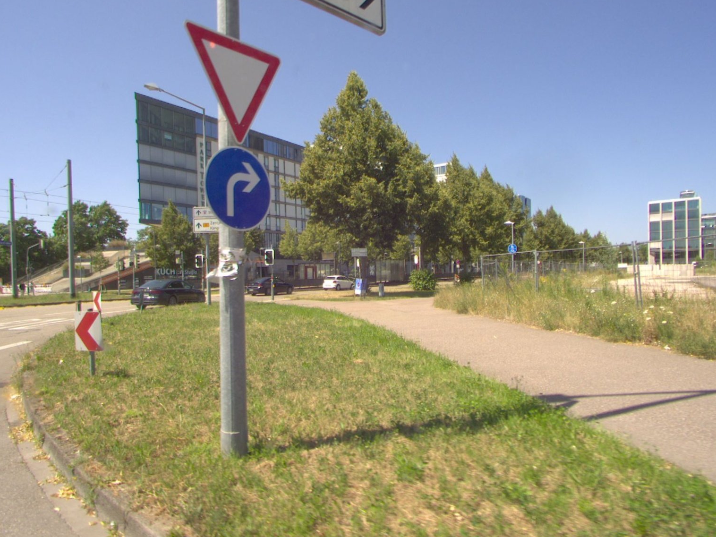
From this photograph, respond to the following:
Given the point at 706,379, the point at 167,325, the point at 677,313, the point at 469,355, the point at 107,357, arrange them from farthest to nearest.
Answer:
the point at 167,325 > the point at 677,313 > the point at 469,355 > the point at 107,357 > the point at 706,379

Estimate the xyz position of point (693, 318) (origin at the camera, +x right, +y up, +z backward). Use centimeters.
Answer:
(566, -81, -808)

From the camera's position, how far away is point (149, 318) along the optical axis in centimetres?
1468

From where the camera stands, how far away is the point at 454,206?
130 ft

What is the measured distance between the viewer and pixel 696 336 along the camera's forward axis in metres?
7.66

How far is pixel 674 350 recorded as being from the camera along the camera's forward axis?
311 inches

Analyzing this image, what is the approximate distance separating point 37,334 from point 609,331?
13.9 m

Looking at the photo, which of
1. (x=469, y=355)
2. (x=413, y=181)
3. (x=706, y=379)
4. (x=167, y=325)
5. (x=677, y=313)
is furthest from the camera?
(x=413, y=181)

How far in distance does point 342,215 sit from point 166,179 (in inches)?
2121

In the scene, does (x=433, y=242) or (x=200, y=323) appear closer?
(x=200, y=323)

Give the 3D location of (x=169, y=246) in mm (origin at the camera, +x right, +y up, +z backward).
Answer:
(-23784, 2650, -57653)

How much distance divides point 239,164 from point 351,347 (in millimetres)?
5588

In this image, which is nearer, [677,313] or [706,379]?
[706,379]

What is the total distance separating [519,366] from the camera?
7358 mm

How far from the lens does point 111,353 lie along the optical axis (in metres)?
7.65

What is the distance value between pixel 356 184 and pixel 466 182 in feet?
73.6

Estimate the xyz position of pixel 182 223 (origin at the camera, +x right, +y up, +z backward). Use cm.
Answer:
(-2294, 563, -5965)

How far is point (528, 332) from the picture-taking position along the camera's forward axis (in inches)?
438

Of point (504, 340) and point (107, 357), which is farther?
point (504, 340)

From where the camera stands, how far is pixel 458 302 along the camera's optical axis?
1613cm

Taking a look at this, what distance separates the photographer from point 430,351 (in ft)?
28.7

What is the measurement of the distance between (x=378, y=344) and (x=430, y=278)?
104ft

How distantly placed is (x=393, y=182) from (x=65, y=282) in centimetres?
5810
